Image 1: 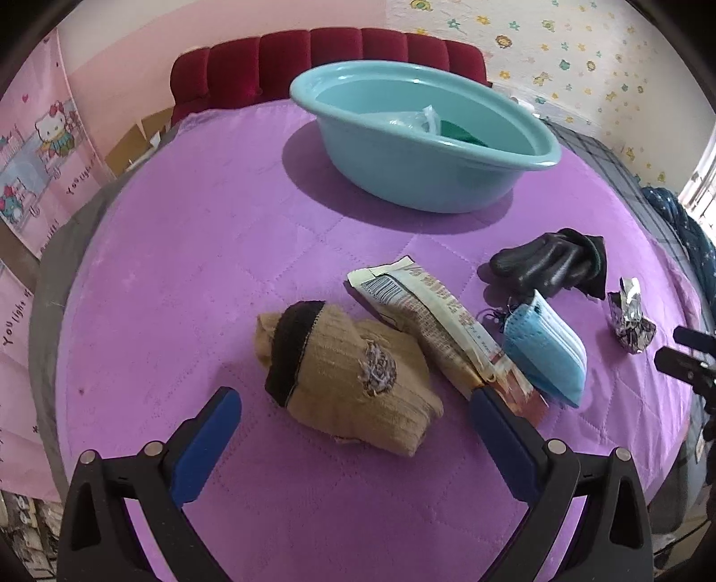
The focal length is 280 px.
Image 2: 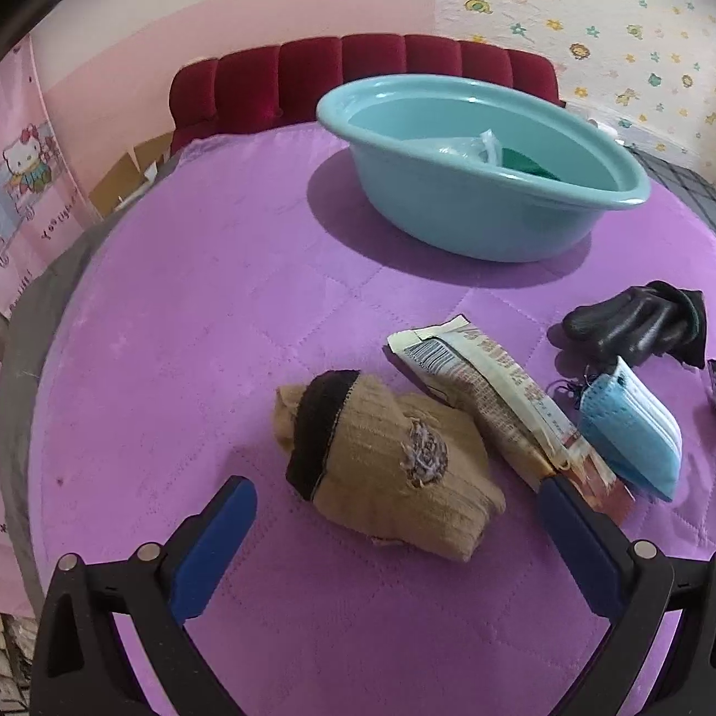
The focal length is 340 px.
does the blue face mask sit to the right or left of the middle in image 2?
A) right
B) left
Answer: A) right
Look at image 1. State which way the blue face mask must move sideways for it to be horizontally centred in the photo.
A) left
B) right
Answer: A) left
